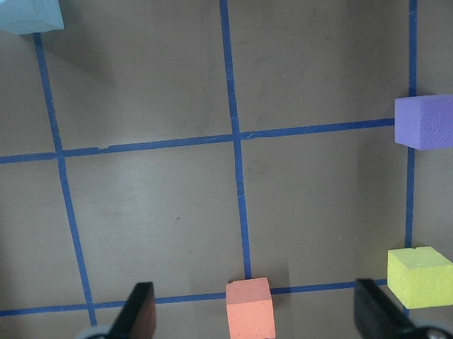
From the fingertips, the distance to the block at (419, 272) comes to 36.1cm.
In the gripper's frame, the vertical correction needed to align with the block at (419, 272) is 10.4cm down.
